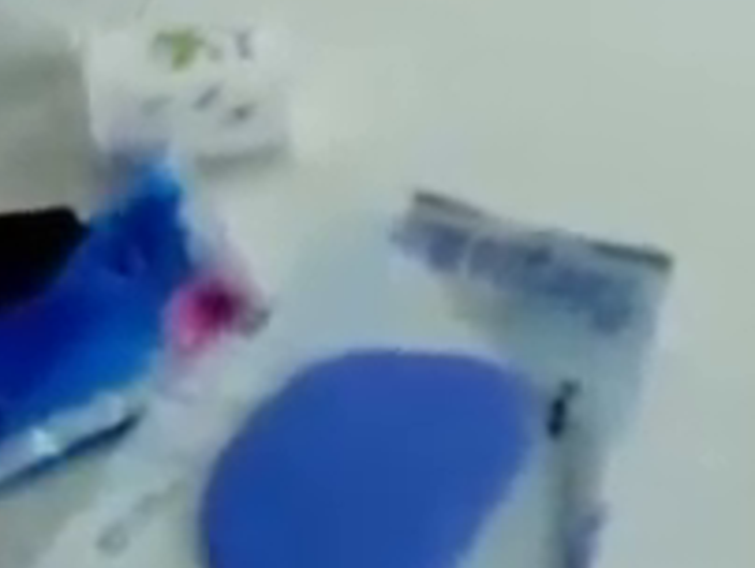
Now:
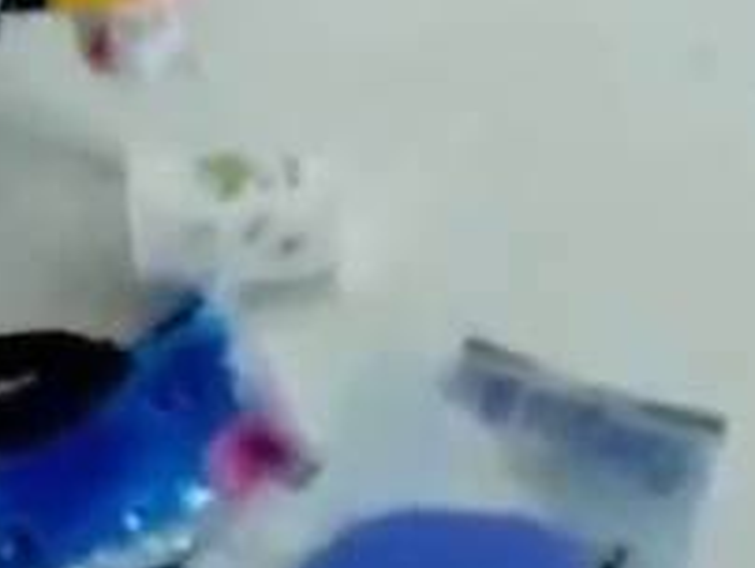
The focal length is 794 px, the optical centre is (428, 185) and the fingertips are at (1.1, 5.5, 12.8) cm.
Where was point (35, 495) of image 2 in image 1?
out of view
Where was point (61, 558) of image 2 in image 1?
[23, 422]
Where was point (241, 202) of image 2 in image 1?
[193, 71]
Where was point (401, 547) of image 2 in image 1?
[352, 389]
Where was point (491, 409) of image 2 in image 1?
[439, 256]
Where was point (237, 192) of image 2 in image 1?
[189, 62]
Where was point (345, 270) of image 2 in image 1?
[299, 142]
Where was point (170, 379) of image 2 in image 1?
[125, 242]
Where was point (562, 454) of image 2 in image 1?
[511, 296]
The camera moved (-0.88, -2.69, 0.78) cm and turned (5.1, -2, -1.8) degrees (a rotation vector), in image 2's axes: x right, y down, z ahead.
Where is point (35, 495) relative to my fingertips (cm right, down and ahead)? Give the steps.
In image 1: out of view, so can't triangulate
Estimated depth: about 22.7 cm
Right of the camera: about -13.2 cm
Down from the camera: about 10.3 cm
Offset = (right, down, depth) - fingertips = (-13.2, 10.3, 22.7) - (1.1, 5.5, 12.8) = (-14.3, 4.8, 9.9) cm
Would the fingertips close on that exact spot? no
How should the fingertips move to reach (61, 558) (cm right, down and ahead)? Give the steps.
In image 1: (23, 422)
Lens distortion: too large to triangulate
Estimated depth: about 21.6 cm
Right of the camera: about -11.9 cm
Down from the camera: about 12.1 cm
Offset = (right, down, depth) - fingertips = (-11.9, 12.1, 21.6) - (1.1, 5.5, 12.8) = (-13.0, 6.6, 8.8) cm
Would the fingertips close on that exact spot? no
